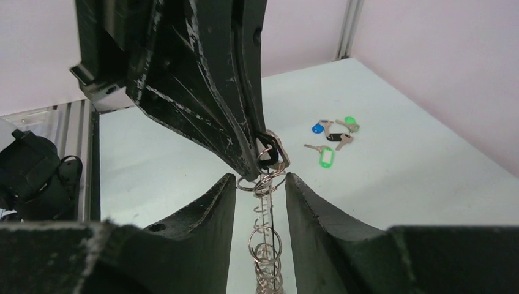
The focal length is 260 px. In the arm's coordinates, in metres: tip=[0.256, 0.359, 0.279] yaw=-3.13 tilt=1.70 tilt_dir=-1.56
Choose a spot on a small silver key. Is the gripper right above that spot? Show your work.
Small silver key: at (346, 139)
Going straight down, the gripper lands at: (260, 178)
Gap right in the picture ≈ 0.175 m
Gap up in the picture ≈ 0.309 m
Picture right, in the arm's axes = (cos(yaw), sin(yaw)) = (cos(-3.13), sin(-3.13)) = (-1.000, -0.012)
Picture up, in the arm's axes = (-sin(yaw), cos(yaw)) = (0.012, -1.000)
Move = gap right * picture right + gap up * picture up = 0.175 * (-1.000, -0.012) + 0.309 * (0.012, -1.000) = (-0.171, -0.311) m
Target = tip + move = (0.256, 0.359) + (-0.171, -0.311) = (0.085, 0.048) m
Length of the move = sqrt((-0.171)^2 + (-0.311)^2) = 0.355 m
Lined up (within 0.02 m)? 0.355 >= 0.02, so no
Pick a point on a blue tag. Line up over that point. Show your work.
Blue tag: at (317, 128)
Going straight down, the gripper lands at: (260, 178)
Gap right in the picture ≈ 0.120 m
Gap up in the picture ≈ 0.340 m
Picture right, in the arm's axes = (cos(yaw), sin(yaw)) = (cos(-3.13), sin(-3.13)) = (-1.000, -0.012)
Picture up, in the arm's axes = (-sin(yaw), cos(yaw)) = (0.012, -1.000)
Move = gap right * picture right + gap up * picture up = 0.120 * (-1.000, -0.012) + 0.340 * (0.012, -1.000) = (-0.116, -0.341) m
Target = tip + move = (0.256, 0.359) + (-0.116, -0.341) = (0.140, 0.018) m
Length of the move = sqrt((-0.116)^2 + (-0.341)^2) = 0.360 m
Lined up before moving (within 0.02 m)? 0.360 >= 0.02, so no
